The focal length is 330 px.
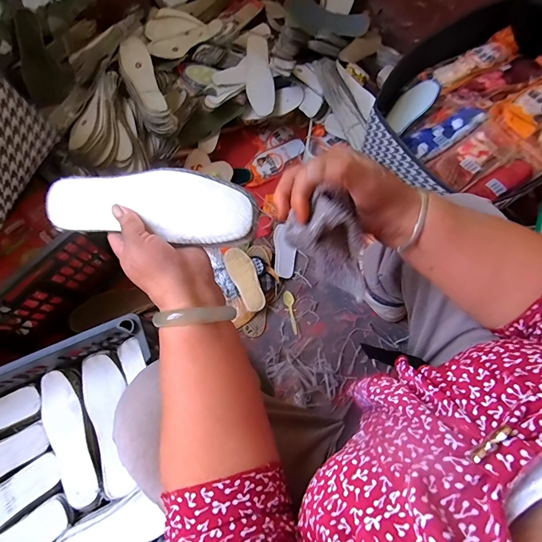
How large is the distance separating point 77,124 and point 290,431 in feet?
2.540

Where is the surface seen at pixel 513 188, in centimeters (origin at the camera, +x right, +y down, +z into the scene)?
(44.4, -15.2, 60.9)

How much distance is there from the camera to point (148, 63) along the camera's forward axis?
2.689ft

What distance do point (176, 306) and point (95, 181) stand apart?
6.26 inches

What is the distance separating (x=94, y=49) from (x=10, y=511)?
0.930 m

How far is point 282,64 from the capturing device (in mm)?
831

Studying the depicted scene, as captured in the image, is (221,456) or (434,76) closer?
(221,456)

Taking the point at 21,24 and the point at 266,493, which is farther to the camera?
the point at 21,24

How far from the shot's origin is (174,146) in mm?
840

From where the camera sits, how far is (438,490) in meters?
0.190

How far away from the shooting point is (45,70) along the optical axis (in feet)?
2.858

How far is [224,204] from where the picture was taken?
0.320 meters

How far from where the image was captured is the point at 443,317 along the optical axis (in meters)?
0.419

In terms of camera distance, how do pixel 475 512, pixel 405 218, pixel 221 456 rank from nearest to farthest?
pixel 475 512, pixel 221 456, pixel 405 218

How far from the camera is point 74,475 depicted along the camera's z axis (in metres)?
0.555

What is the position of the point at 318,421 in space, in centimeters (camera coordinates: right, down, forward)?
(5.8, 18.5, 40.9)

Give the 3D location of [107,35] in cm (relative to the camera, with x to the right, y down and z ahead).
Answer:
(-38.8, -55.8, 78.7)

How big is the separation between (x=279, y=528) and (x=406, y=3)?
1276 mm

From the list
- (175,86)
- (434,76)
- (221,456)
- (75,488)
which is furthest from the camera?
(175,86)

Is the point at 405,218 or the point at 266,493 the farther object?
the point at 405,218

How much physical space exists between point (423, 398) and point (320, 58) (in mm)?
920

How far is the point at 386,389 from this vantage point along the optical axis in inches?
11.55

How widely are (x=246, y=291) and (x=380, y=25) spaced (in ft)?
3.182
